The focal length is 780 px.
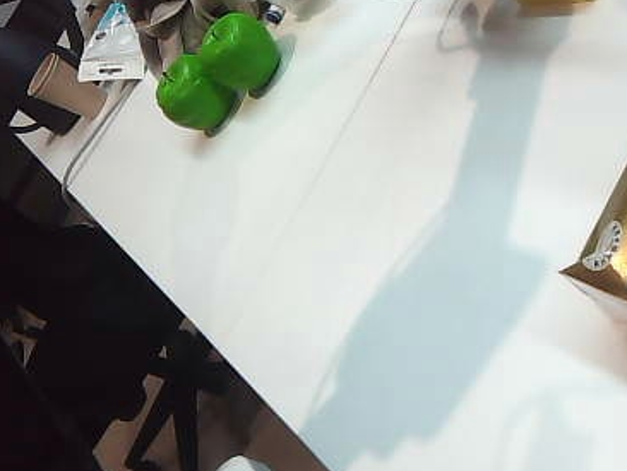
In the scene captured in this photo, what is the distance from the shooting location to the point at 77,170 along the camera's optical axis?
4.198ft

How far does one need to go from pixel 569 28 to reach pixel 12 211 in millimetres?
1571

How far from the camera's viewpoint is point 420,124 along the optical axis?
0.59m

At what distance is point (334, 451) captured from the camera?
0.51 m

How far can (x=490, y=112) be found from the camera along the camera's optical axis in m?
0.53

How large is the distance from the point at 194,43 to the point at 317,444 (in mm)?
568

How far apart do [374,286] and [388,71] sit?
0.703 feet

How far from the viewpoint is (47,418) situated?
483 millimetres

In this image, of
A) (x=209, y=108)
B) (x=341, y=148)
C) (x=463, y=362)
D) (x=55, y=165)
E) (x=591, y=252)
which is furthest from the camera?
(x=55, y=165)

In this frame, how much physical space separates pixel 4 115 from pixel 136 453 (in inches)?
45.75

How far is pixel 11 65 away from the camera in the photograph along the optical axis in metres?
1.41

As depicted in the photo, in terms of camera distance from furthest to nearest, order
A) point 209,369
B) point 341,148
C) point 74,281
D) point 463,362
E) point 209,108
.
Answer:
point 209,369 > point 74,281 > point 209,108 > point 341,148 > point 463,362

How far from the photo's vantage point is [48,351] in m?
1.88

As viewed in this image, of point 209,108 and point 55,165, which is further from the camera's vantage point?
point 55,165

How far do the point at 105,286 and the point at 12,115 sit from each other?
0.46 meters

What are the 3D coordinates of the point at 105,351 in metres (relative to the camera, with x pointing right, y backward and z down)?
(-0.477, -1.877, 0.270)

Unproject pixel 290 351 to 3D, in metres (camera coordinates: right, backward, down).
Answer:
(-0.017, -0.600, 0.089)

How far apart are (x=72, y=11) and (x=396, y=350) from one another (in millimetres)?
1134

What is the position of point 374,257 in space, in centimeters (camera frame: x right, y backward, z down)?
(4.4, -56.5, 1.6)

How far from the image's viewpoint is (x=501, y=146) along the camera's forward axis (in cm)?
50.8

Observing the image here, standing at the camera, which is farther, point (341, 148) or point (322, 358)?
point (341, 148)

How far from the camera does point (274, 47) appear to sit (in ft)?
2.80

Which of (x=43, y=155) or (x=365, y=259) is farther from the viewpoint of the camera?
(x=43, y=155)
